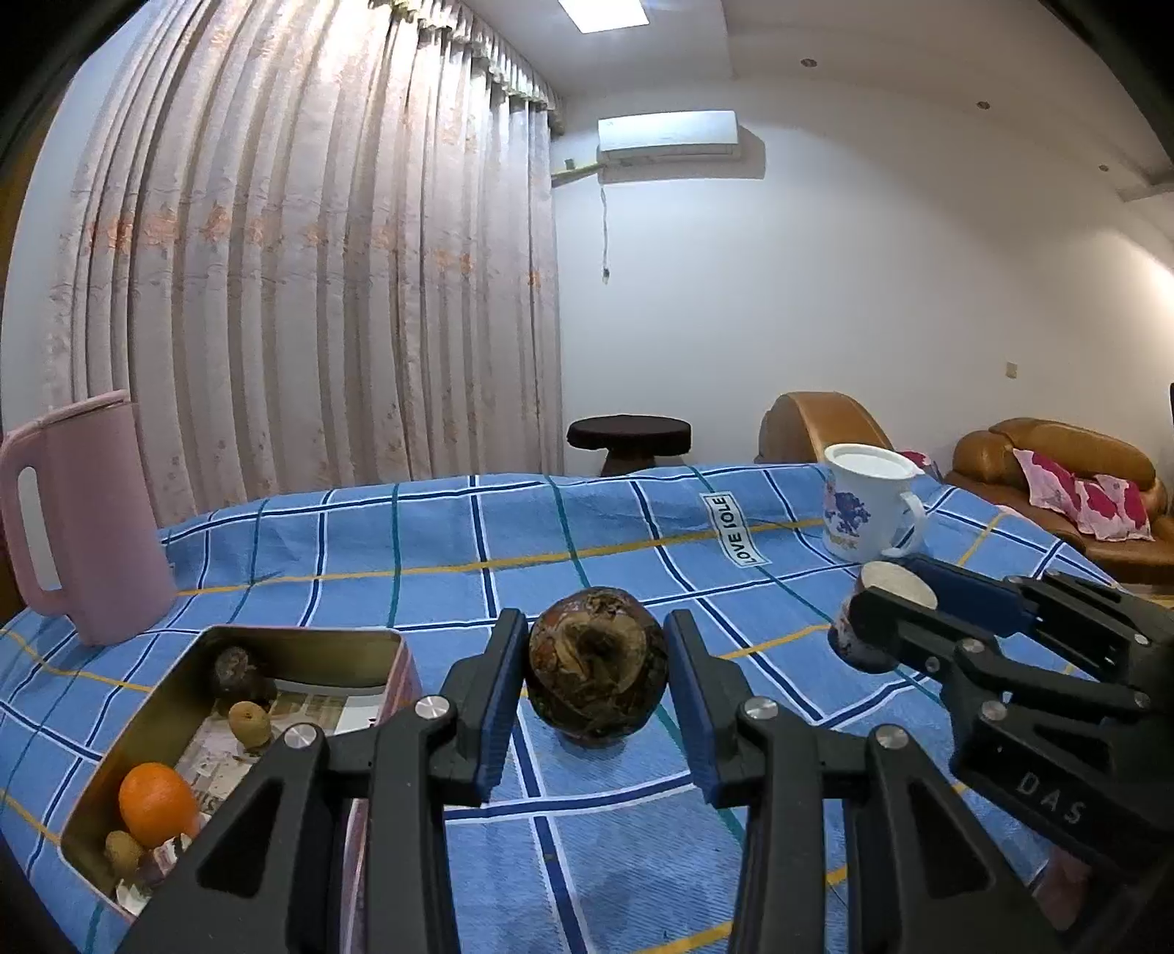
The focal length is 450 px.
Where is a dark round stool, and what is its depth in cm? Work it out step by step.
Pixel: (629, 437)
Opposite edges: (578, 448), (691, 438)
Span in pixels = sqrt((691 - 578)^2 + (448 - 438)^2) = 113 px
Physical span: about 54.9 cm
Depth = focal length * physical span / span in pixels = 450 * 54.9 / 113 = 218.6 cm
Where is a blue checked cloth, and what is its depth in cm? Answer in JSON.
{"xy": [588, 845], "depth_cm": 14.6}
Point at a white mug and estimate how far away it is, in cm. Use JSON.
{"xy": [870, 507], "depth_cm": 35.4}
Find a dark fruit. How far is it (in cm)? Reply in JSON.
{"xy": [239, 672], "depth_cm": 19.4}
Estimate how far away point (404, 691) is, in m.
0.19
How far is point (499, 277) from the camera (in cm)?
193.8
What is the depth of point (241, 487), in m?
0.86
